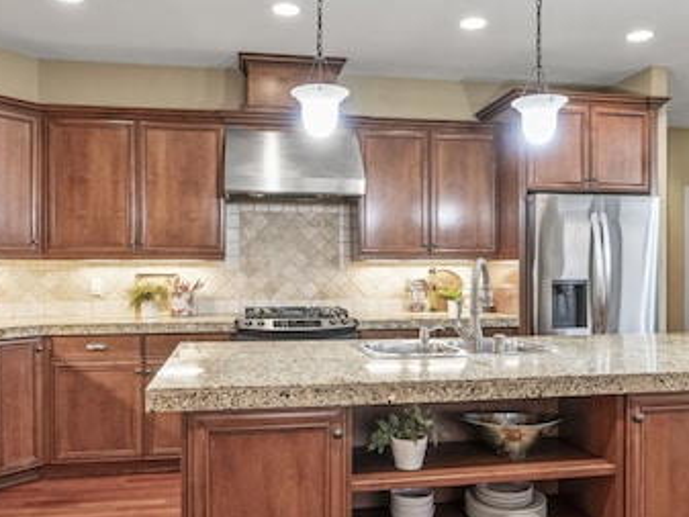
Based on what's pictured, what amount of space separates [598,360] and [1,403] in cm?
317

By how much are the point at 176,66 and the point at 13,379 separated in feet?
7.53

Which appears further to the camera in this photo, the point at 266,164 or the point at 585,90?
the point at 585,90

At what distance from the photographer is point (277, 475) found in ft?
6.31

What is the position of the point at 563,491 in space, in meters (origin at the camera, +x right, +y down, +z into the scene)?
(0.78, 0.83, 2.40)

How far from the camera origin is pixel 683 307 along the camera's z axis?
673cm

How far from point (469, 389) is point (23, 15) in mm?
3331

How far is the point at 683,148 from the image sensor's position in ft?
22.0

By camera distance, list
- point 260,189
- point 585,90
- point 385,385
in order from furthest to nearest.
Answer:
point 585,90
point 260,189
point 385,385

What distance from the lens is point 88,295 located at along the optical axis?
469 centimetres

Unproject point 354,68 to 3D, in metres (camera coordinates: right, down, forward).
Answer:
(0.07, -1.32, 4.84)

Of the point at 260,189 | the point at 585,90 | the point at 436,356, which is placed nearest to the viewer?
the point at 436,356

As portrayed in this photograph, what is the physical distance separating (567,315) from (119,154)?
308cm

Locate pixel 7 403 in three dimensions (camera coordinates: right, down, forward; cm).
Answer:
(-189, 82, 382)

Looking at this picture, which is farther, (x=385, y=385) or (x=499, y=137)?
(x=499, y=137)

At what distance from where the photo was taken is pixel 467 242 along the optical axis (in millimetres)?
4891

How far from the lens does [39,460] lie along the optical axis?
3.98m

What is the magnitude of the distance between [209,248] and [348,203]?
1044mm

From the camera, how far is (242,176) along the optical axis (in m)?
4.36

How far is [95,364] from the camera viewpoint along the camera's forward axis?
4.05 meters

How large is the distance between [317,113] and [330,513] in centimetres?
145

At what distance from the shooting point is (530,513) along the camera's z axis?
2142 millimetres
